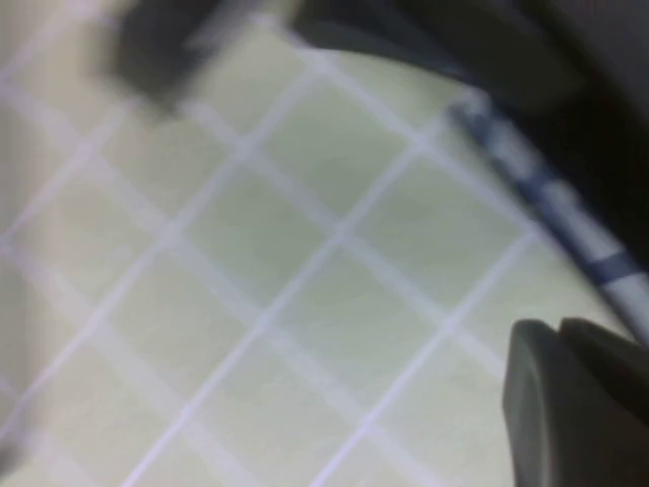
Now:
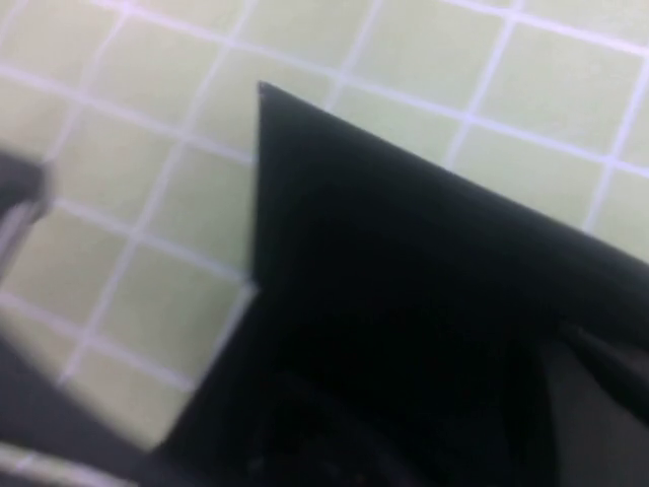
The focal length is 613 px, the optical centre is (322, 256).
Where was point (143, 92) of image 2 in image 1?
out of view
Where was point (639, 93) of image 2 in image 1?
out of view
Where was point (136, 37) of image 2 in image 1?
out of view
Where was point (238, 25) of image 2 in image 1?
out of view
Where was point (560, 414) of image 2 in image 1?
on the gripper
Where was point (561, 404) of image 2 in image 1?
on the gripper
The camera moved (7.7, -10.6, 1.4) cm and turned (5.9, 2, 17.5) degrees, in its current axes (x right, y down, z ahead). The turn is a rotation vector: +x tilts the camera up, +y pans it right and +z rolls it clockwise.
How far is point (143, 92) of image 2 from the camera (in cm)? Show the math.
Same point in image 1: out of view, so can't triangulate
Estimated depth ≈ 24.2 cm
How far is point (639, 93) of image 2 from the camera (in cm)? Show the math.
Same point in image 1: out of view, so can't triangulate
Estimated depth ≈ 19.9 cm
